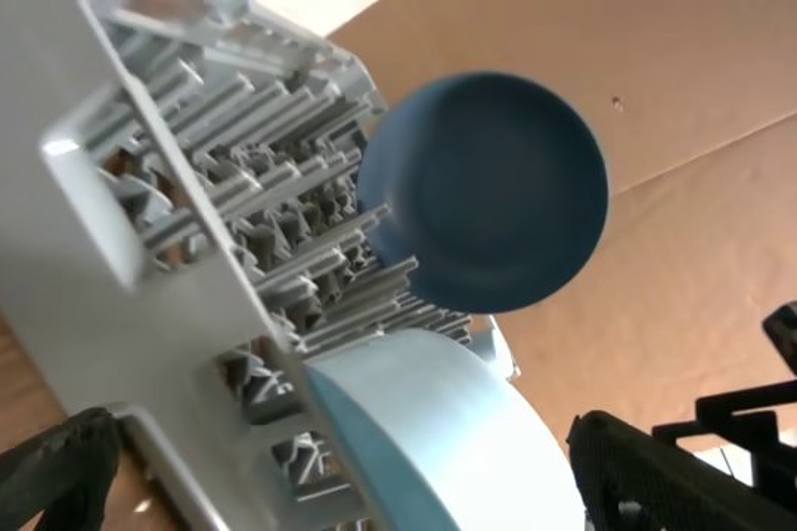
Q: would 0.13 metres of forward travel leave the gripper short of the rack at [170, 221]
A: no
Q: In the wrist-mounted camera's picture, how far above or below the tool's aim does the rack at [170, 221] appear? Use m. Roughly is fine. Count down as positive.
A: -0.01
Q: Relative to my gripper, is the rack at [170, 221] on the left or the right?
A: left
